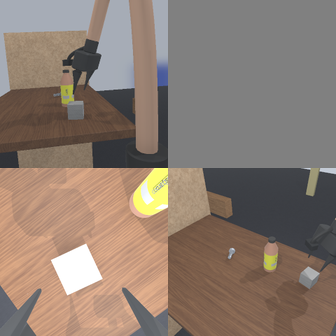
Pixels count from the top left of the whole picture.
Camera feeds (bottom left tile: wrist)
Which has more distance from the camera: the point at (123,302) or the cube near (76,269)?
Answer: The point at (123,302).
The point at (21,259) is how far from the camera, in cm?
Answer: Roughly 19.0 centimeters.
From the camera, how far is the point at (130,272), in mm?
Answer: Roughly 195 millimeters.
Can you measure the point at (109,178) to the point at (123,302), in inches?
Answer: Roughly 10.0 inches.
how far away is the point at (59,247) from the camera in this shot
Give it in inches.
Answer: Roughly 7.6 inches.
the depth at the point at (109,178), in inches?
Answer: Roughly 7.7 inches.
